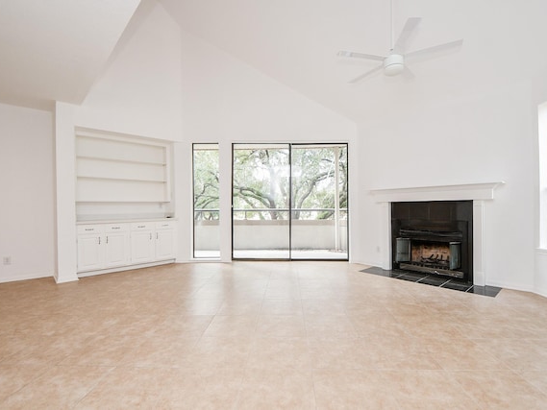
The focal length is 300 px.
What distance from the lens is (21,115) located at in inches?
191

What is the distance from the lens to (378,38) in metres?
3.92

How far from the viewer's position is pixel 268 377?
6.58 ft

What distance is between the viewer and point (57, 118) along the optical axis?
15.0 ft

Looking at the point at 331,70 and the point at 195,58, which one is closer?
the point at 331,70

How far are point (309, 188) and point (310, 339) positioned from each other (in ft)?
12.6

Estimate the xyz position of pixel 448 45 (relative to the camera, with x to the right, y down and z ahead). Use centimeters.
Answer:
(165, -150, 284)

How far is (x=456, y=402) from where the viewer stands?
5.65 ft

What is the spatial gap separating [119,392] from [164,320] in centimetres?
117

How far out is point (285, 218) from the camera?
6.06 metres

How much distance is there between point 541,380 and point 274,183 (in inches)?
188

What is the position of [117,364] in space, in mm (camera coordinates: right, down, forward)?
(-1116, 1145, 2196)

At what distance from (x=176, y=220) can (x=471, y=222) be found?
197 inches

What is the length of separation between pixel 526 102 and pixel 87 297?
19.8 ft

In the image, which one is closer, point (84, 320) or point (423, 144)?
point (84, 320)

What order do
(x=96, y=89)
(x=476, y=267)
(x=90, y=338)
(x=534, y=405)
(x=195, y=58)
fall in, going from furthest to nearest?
(x=195, y=58) > (x=96, y=89) > (x=476, y=267) > (x=90, y=338) > (x=534, y=405)

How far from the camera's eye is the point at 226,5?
4.76 metres

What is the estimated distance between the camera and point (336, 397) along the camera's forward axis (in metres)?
1.79

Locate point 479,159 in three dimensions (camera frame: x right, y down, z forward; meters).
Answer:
(2.87, -0.63, 4.20)

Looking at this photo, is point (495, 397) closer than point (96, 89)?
Yes

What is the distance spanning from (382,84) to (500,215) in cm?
249

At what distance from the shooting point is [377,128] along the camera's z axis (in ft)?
17.9

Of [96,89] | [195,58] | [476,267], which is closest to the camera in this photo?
[476,267]
